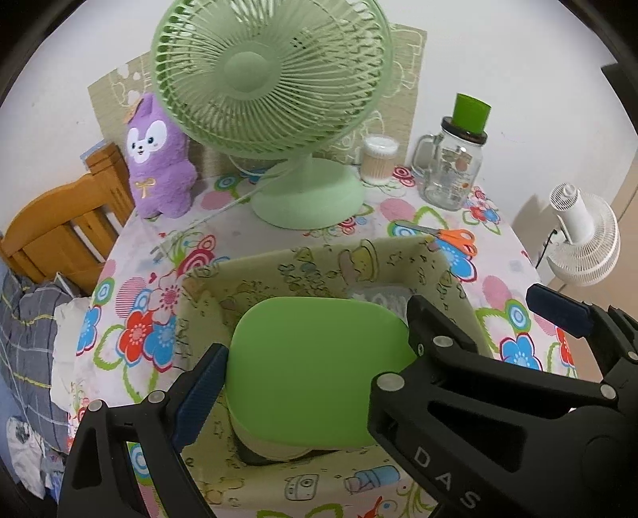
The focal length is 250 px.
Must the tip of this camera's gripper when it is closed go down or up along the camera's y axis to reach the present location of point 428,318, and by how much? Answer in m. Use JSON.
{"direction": "up", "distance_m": 0.018}

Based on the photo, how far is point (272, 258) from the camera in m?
0.168

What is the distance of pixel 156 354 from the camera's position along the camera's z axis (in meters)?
0.218

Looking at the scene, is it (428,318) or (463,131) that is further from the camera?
(463,131)

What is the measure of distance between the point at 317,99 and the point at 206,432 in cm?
24.6

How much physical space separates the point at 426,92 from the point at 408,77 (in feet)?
0.147

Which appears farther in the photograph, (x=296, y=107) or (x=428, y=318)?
(x=296, y=107)

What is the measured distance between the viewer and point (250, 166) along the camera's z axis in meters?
0.385

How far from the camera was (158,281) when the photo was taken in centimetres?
27.4

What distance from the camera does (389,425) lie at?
63 mm

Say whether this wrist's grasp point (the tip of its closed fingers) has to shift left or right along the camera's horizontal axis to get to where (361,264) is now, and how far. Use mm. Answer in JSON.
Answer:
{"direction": "right", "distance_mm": 31}

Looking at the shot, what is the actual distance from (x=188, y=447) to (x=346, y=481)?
0.086 metres

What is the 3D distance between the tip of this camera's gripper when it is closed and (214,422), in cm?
9.5

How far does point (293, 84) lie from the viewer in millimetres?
138

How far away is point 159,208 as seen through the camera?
12.88 inches

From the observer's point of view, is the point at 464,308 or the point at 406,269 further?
the point at 406,269

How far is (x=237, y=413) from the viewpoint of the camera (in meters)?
0.093

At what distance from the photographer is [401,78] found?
290 millimetres

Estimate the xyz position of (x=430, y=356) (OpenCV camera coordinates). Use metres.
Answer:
(0.036, 0.026, 0.073)

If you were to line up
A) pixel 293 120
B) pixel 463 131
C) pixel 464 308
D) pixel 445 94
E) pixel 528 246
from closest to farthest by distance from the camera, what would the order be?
1. pixel 464 308
2. pixel 293 120
3. pixel 463 131
4. pixel 445 94
5. pixel 528 246

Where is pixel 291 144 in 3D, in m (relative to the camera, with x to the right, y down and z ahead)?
(-0.029, -0.127, 0.207)

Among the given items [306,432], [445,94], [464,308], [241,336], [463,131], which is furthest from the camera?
[445,94]

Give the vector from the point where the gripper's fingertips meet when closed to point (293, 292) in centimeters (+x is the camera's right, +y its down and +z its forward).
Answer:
(-2.3, -2.4, 6.5)

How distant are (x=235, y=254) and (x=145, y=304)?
0.456 ft

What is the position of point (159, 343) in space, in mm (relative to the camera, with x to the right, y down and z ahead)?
(-183, 73, 226)

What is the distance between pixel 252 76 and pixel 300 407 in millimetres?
210

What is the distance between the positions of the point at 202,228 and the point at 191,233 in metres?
0.020
